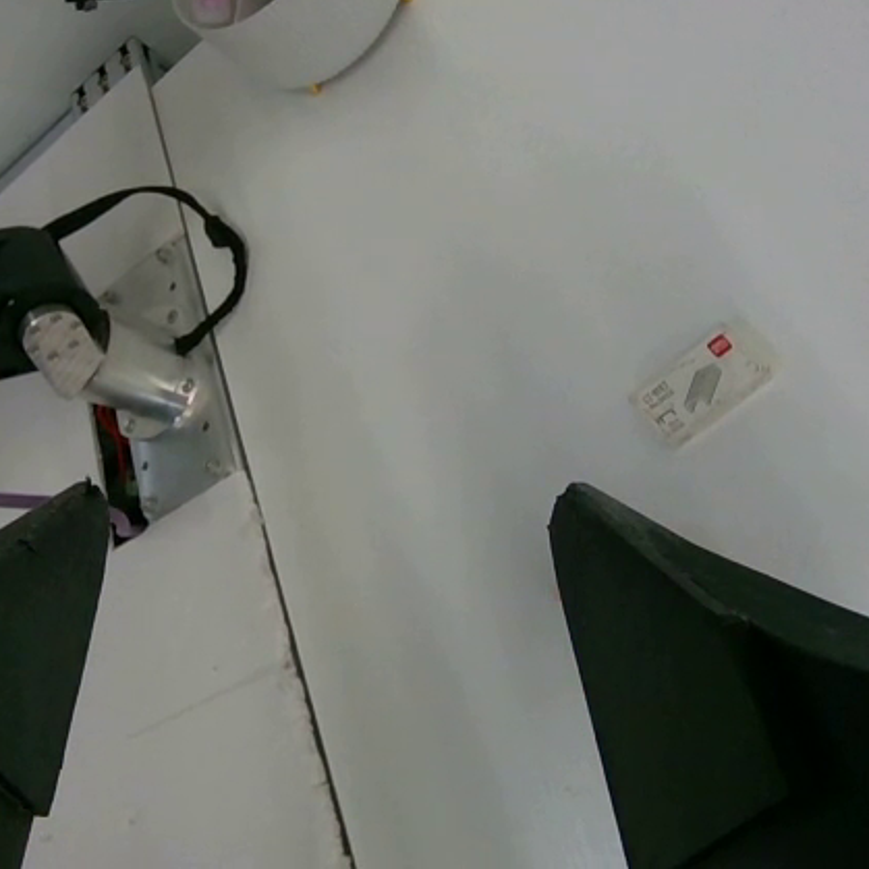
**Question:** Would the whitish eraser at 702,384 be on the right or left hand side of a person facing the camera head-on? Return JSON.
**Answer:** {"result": "left"}

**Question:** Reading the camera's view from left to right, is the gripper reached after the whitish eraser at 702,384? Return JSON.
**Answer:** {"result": "no"}

